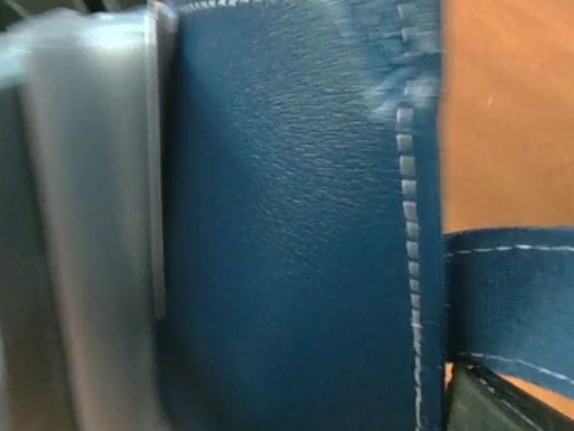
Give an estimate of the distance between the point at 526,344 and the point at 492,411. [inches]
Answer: Close to 0.7 inches.
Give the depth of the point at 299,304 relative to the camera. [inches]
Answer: It's 3.7 inches away.
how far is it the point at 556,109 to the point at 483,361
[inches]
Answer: Roughly 22.8 inches in a straight line.
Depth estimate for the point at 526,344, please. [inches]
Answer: Estimated at 3.7 inches.
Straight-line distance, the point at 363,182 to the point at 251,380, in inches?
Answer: It's about 1.6 inches.
